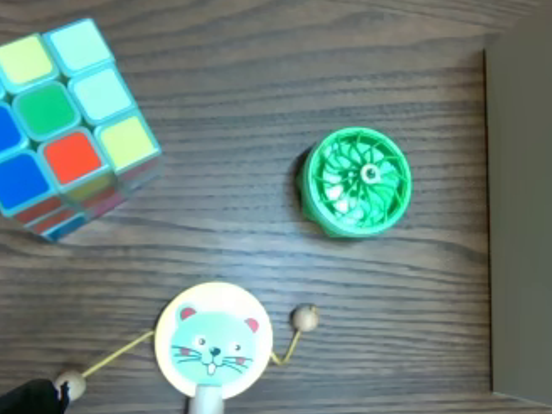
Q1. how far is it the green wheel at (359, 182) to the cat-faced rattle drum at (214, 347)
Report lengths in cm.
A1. 9.7 cm

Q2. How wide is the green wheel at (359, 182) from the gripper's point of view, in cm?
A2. 5.3 cm

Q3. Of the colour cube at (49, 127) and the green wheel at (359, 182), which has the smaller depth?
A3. the colour cube

